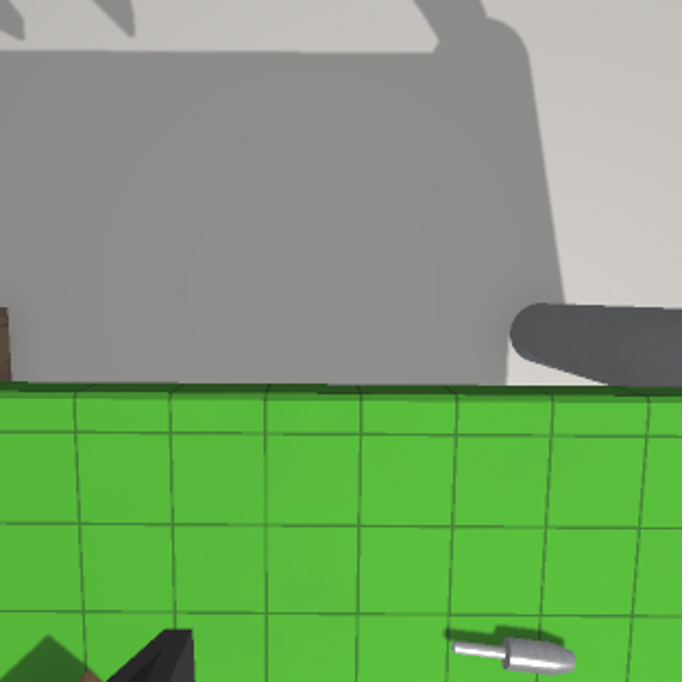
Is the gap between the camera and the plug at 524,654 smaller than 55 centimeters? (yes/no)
yes

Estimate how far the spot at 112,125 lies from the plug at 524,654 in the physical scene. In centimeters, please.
Best guess: 101.3 centimeters.

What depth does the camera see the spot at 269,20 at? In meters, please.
I'd estimate 1.064 meters.

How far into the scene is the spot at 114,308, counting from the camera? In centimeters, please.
Estimated at 107.9 centimeters.

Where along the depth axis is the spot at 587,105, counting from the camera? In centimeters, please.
I'd estimate 109.0 centimeters.

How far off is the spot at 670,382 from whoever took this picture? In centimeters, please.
That's 61.9 centimeters.

